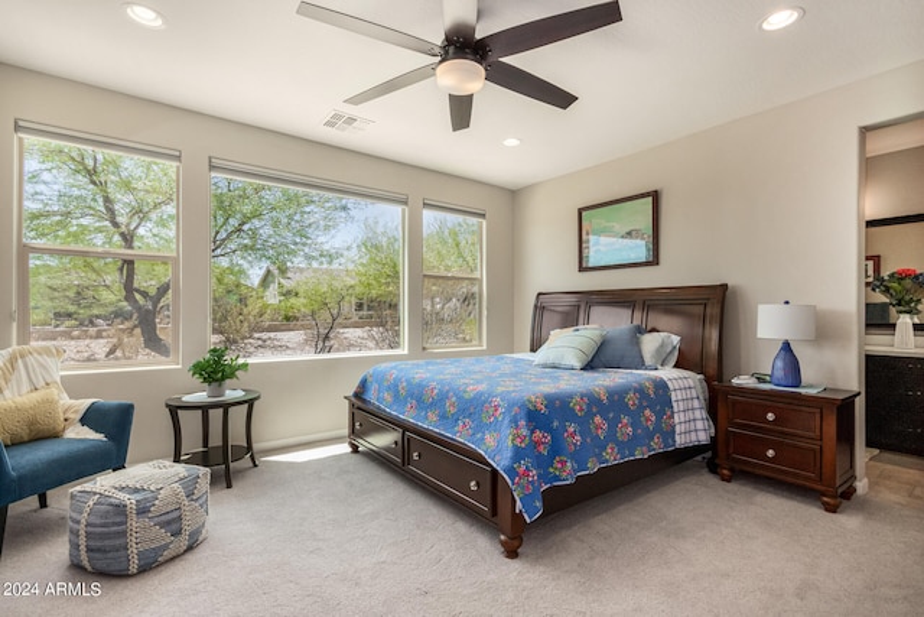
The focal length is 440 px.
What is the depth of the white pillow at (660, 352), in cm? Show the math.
Edges: (639, 345), (680, 345)
Actual size ≈ 33.0 cm
Size in pixels = 680 - 639 = 41 px
Distance = focal length × actual size / size in pixels = 440 × 33.0 / 41 = 354.1 cm
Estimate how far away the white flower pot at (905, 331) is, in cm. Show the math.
Edges: (905, 313), (903, 349)
Actual size ≈ 30.5 cm
Size in pixels = √((905 - 903)² + (349 - 313)²) = 36 px
Distance = focal length × actual size / size in pixels = 440 × 30.5 / 36 = 372.8 cm
